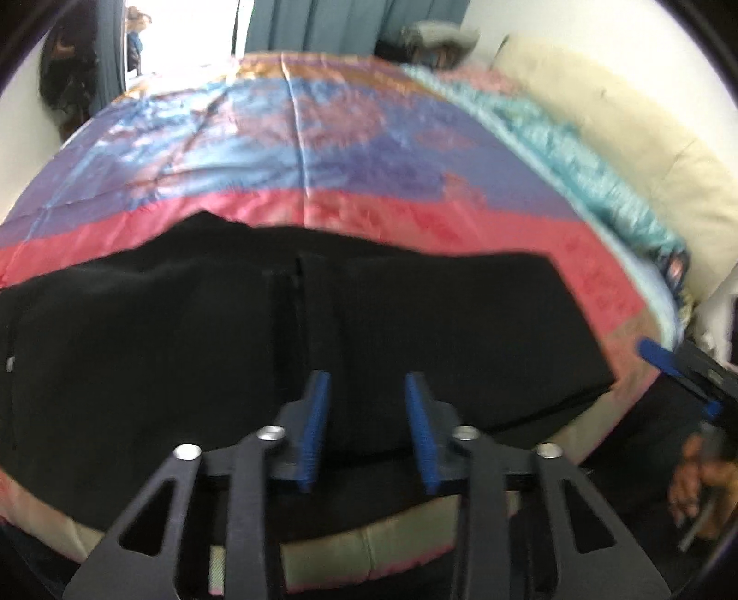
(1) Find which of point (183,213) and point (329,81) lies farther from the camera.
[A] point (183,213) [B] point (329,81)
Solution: B
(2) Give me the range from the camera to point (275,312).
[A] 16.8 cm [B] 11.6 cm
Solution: A
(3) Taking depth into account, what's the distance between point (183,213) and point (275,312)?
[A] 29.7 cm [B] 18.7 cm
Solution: B
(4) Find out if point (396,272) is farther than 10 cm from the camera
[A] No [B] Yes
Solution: B
